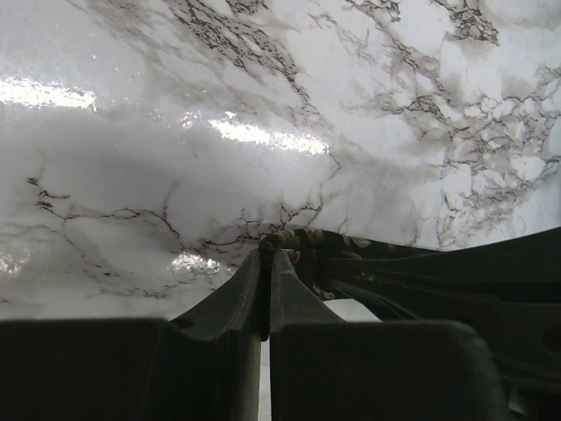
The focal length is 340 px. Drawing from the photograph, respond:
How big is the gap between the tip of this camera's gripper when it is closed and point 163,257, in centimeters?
5.6

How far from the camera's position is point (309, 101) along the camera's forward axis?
0.195 m

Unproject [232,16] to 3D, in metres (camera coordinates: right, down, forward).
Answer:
(-0.024, -0.095, 0.163)

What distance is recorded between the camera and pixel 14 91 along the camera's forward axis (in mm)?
127

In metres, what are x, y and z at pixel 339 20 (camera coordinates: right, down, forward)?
(0.033, -0.112, 0.196)

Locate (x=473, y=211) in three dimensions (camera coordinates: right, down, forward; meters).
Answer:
(0.174, -0.003, 0.311)

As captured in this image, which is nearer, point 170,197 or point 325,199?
point 170,197

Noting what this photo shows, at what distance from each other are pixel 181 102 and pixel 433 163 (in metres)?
0.196

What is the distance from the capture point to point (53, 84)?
132 mm

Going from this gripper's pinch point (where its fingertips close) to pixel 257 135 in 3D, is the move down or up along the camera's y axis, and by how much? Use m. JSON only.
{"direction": "up", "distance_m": 0.061}

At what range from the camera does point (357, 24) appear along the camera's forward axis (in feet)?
0.665

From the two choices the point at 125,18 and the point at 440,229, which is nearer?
the point at 125,18

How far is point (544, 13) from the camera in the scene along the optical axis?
31.0 centimetres

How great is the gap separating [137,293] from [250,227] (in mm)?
66

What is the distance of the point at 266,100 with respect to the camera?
0.595ft

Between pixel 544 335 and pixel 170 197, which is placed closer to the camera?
pixel 544 335

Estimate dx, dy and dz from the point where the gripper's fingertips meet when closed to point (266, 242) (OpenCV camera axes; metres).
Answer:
(-0.002, -0.003, 0.040)

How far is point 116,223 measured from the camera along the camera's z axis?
154mm

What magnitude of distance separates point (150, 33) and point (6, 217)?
0.095 metres

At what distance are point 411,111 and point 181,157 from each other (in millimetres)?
166

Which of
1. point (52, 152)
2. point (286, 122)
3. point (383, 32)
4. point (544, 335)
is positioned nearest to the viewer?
point (544, 335)

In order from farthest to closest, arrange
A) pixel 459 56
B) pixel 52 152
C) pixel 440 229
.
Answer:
pixel 440 229 → pixel 459 56 → pixel 52 152

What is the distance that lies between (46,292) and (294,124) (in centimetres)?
14.5

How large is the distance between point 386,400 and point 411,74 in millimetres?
248

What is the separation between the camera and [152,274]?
16.7 cm

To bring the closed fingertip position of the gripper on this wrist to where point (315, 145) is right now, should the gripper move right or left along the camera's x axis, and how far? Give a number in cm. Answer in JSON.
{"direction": "right", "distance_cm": 2.5}

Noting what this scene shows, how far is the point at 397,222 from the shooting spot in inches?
10.10
